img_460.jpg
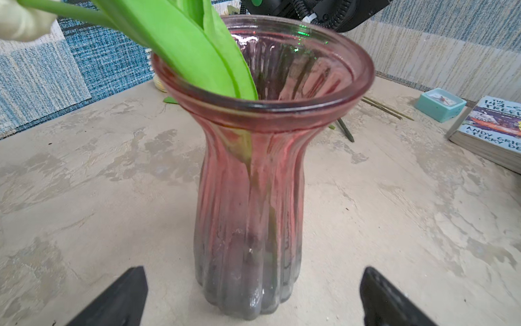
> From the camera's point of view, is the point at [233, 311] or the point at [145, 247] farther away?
The point at [145, 247]
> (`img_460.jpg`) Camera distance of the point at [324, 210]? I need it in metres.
0.313 meters
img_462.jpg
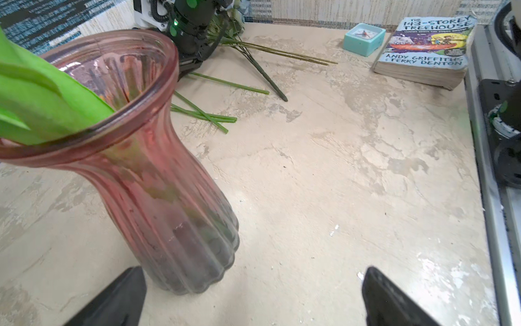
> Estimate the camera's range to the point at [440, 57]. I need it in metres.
0.405 meters
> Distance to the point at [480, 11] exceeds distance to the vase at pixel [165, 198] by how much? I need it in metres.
0.332 meters
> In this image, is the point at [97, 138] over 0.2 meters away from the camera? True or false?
False
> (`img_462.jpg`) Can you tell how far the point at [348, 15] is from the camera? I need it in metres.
0.591 meters
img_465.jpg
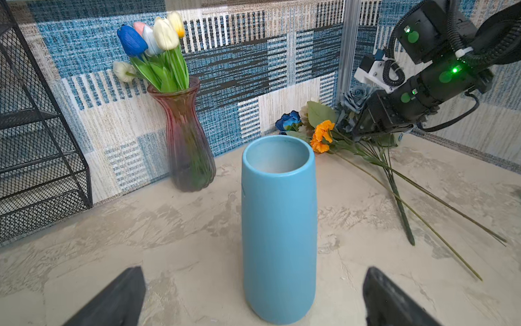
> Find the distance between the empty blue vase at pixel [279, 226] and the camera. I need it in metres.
0.227 meters
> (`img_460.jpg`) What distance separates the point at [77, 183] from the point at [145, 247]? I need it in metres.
0.144 meters
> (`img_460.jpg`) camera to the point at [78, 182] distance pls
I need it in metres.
0.314 meters
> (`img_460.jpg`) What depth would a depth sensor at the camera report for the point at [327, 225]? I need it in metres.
0.299 meters
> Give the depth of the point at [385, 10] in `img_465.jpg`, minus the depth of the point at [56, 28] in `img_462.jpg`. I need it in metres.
0.205 meters
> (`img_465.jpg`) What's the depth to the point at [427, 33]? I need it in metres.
0.335 meters
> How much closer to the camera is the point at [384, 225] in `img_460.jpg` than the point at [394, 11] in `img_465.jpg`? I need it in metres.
0.337 meters
